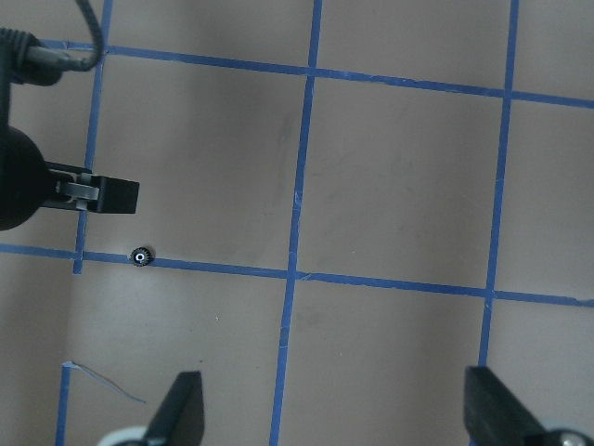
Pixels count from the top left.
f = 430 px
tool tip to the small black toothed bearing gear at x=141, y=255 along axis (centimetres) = 33.0
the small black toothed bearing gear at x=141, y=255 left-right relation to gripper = left
